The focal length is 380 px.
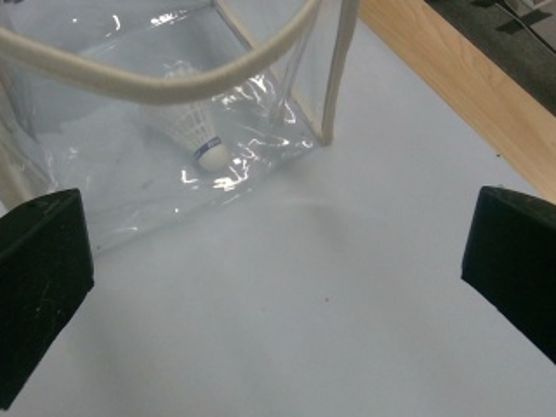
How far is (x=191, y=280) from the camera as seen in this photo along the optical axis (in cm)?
28.2

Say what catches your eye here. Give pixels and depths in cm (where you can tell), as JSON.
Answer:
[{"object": "shuttlecock", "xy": [197, 131], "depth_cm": 33.2}, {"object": "bag", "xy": [143, 79]}]

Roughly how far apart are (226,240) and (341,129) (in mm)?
145

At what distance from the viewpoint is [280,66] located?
1.207ft

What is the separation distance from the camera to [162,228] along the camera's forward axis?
11.62 inches

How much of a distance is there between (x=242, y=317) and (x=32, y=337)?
21.9 centimetres

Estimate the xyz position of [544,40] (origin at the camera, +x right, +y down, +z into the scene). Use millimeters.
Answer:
(949, -600, 1416)

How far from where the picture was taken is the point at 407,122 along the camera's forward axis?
1.155ft

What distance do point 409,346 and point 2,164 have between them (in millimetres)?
278

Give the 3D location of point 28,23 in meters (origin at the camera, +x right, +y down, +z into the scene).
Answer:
(-0.251, -0.187, 0.360)

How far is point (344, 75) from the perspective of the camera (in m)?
0.368

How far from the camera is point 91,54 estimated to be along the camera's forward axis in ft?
1.175

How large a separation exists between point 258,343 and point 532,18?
166.4 centimetres

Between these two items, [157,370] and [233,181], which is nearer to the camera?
[157,370]

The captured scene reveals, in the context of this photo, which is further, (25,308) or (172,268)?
(172,268)

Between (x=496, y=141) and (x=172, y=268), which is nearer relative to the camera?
(x=172, y=268)

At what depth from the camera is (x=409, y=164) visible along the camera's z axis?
335 mm

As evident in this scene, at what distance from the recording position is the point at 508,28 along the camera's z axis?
1437 mm
